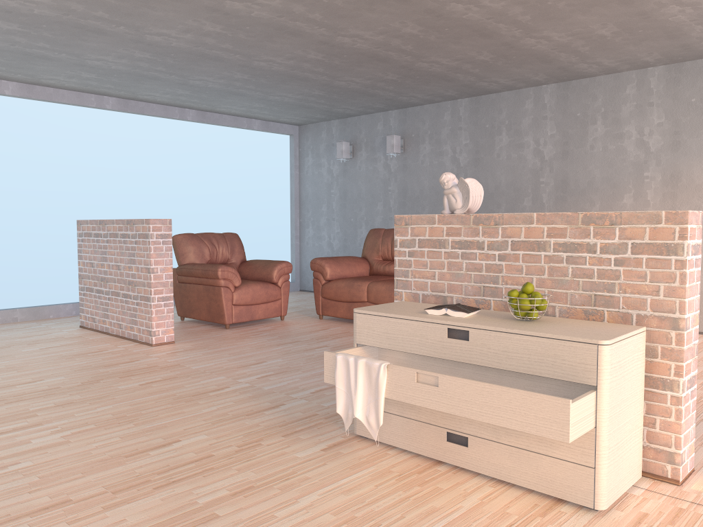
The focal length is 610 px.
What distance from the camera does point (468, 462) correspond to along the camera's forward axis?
8.05ft

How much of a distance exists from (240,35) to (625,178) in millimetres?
3843

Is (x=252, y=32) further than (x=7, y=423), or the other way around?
(x=252, y=32)

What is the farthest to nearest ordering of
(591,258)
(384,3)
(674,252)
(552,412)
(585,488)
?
(384,3) → (591,258) → (674,252) → (585,488) → (552,412)

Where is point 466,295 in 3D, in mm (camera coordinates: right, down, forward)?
(558, 155, 2954)

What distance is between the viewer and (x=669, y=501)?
2213 mm

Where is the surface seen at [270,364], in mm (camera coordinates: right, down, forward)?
(-589, 728, 4406)

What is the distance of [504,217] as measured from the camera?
279 centimetres

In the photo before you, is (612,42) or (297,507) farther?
(612,42)

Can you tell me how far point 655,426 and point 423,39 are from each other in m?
3.49

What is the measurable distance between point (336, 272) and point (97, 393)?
124 inches

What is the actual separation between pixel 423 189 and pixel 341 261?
1.70 m

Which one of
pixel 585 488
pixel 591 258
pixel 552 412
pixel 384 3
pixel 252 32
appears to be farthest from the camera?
pixel 252 32

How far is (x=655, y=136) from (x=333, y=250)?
14.5 ft

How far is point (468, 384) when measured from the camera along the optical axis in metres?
2.19

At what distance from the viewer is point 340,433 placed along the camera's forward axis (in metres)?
2.94

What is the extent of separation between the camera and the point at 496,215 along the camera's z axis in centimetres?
282

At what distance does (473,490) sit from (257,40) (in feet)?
12.7

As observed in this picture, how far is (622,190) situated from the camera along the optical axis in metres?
5.95

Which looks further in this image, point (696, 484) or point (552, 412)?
point (696, 484)

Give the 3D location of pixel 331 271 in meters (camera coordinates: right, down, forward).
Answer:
(-0.21, 0.08, 6.34)

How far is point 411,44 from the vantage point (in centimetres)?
496

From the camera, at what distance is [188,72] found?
5.85m
